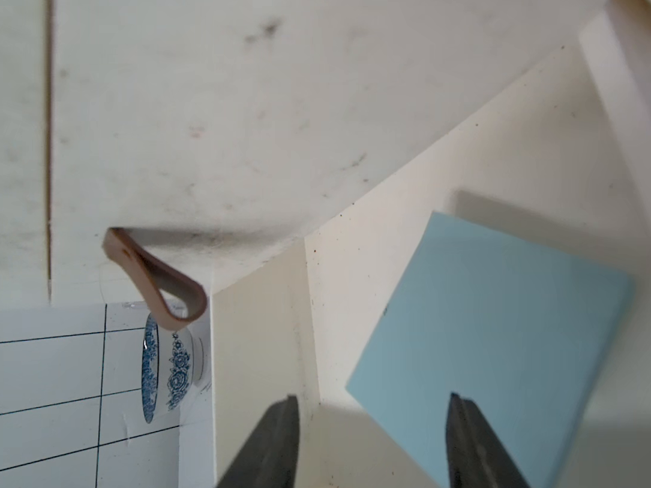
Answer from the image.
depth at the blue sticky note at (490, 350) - 14.3 cm.
